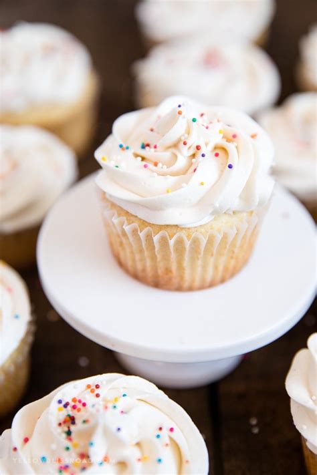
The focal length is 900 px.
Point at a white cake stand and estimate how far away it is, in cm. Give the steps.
Pixel: (176, 316)
Endpoints: (41, 282), (310, 302)
Apparent span = sqrt((310 - 41)^2 + (302 - 282)^2) = 270 px
Real span: about 12.3 cm
Depth = focal length * real span / apparent span = 900 * 12.3 / 270 = 41.0 cm
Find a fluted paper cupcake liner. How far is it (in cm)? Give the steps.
Pixel: (181, 248)
Endpoints: (110, 244), (251, 251)
Apparent span = sqrt((251 - 110)^2 + (251 - 244)^2) = 141 px
Real span: about 6.3 cm
Depth = focal length * real span / apparent span = 900 * 6.3 / 141 = 40.2 cm
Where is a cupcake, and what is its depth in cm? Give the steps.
Pixel: (183, 192)
Endpoints: (170, 289), (198, 103)
Apparent span = sqrt((198 - 170)^2 + (289 - 103)^2) = 188 px
Real span: about 8.2 cm
Depth = focal length * real span / apparent span = 900 * 8.2 / 188 = 39.3 cm
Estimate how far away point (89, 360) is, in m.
0.466
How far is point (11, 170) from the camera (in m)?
0.506
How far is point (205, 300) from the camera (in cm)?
41.1
